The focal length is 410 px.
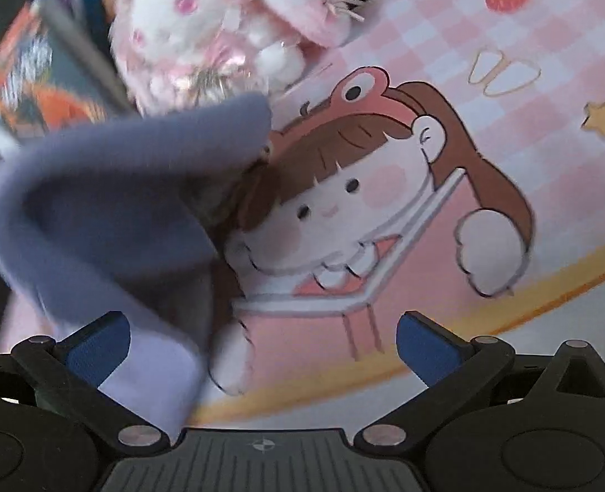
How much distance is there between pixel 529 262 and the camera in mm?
167

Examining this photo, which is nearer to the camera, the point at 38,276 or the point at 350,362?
the point at 38,276

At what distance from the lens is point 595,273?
145mm

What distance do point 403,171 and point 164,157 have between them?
0.132 metres

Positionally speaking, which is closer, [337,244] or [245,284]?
[337,244]

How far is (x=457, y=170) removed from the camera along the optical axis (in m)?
0.211

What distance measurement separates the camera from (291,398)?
207mm

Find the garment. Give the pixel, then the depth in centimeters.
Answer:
(108,213), 18.8 centimeters

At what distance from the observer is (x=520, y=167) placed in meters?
0.188

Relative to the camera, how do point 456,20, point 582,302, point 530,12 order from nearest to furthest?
point 582,302, point 530,12, point 456,20

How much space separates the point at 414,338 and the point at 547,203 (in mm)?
107

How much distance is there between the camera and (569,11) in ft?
0.661

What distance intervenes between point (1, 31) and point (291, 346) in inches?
26.65

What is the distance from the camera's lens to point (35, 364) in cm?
7.0

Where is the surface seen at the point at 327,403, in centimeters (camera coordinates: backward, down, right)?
(-19.4, 7.7, 1.3)

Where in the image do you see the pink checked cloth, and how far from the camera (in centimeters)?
[581, 29], 19.1 centimeters

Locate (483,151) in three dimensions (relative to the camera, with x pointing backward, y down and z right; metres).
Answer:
(-0.206, -0.049, 0.099)

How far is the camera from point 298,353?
0.218 metres

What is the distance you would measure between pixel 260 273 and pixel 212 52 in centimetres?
19.0
